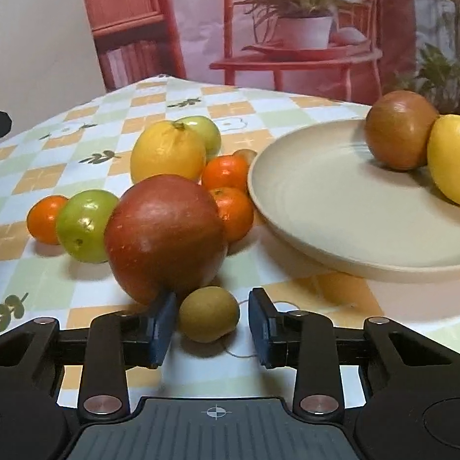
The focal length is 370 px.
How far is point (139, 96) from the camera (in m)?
0.592
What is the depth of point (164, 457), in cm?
4.6
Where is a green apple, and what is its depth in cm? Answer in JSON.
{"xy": [82, 220], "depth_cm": 21.9}
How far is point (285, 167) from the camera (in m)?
0.290
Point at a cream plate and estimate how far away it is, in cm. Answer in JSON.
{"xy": [370, 220], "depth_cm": 23.4}
